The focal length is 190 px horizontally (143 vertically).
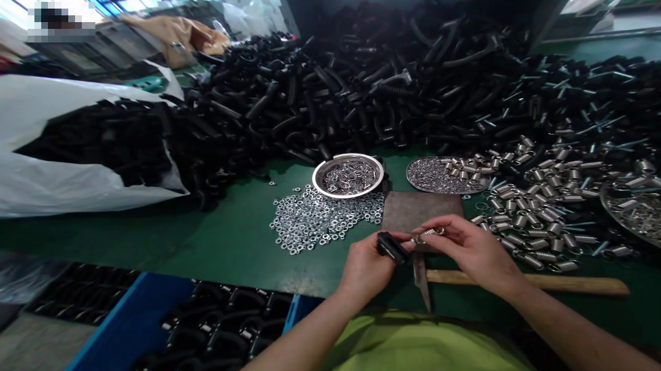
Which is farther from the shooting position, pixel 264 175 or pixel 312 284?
pixel 264 175

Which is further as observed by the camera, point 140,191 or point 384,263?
point 140,191

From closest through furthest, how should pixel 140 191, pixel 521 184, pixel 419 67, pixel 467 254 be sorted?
pixel 467 254 < pixel 521 184 < pixel 419 67 < pixel 140 191

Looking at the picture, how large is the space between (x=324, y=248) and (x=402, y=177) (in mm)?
263

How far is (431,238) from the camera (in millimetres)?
233

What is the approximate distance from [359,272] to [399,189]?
9.88 inches

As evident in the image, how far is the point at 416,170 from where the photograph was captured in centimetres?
43.3

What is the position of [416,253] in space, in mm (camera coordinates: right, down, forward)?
(140, 145, 304)

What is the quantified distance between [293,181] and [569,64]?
65.7 cm

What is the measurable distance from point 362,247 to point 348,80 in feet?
1.625

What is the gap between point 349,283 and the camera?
0.799ft

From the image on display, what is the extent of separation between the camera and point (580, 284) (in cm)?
23.6

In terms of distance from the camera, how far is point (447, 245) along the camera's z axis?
0.221 metres

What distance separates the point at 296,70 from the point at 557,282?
74.6 centimetres

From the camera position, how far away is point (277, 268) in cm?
39.6

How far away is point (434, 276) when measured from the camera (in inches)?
11.26

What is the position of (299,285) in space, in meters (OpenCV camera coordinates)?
(-0.049, 0.229, 0.366)

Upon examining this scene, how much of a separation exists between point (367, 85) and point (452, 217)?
1.425ft

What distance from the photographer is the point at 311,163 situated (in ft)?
1.782

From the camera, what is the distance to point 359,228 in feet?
1.289

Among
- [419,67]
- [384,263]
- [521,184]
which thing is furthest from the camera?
[419,67]

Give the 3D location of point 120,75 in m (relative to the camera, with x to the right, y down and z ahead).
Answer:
(-1.458, -1.048, 1.521)
